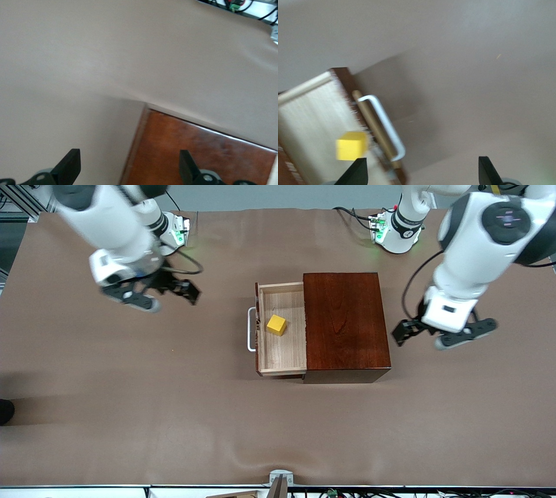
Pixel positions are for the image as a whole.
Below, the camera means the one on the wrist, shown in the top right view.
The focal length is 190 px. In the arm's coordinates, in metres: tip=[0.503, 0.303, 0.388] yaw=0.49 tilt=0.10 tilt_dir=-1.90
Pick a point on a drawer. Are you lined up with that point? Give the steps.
Drawer: pixel (306, 120)
Spot straight below the gripper: (440, 87)
Gap right in the picture: about -0.319 m
Gap up in the picture: about -0.059 m
Picture right, in the arm's axes = (cos(yaw), sin(yaw)) = (cos(0.49), sin(0.49)) = (0.882, 0.471)
Picture up, in the arm's axes = (-sin(yaw), cos(yaw)) = (-0.471, 0.882)
Move = gap right * picture right + gap up * picture up = -0.319 * (0.882, 0.471) + (-0.059) * (-0.471, 0.882) = (-0.254, -0.202) m
Target = tip + move = (0.503, 0.303) + (-0.254, -0.202) = (0.249, 0.101) m
Distance to move = sqrt((-0.254)^2 + (-0.202)^2) = 0.325 m
Lined up (within 0.02 m)? 0.325 >= 0.02, so no
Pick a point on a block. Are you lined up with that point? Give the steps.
Block: pixel (352, 146)
Spot straight below the gripper: (440, 87)
Gap right in the picture: about -0.192 m
Gap up in the picture: about -0.105 m
Picture right, in the arm's axes = (cos(yaw), sin(yaw)) = (cos(0.49), sin(0.49)) = (0.882, 0.471)
Picture up, in the arm's axes = (-sin(yaw), cos(yaw)) = (-0.471, 0.882)
Move = gap right * picture right + gap up * picture up = -0.192 * (0.882, 0.471) + (-0.105) * (-0.471, 0.882) = (-0.120, -0.183) m
Target = tip + move = (0.503, 0.303) + (-0.120, -0.183) = (0.383, 0.120) m
Distance to move = sqrt((-0.120)^2 + (-0.183)^2) = 0.219 m
Lined up (within 0.02 m)? 0.219 >= 0.02, so no
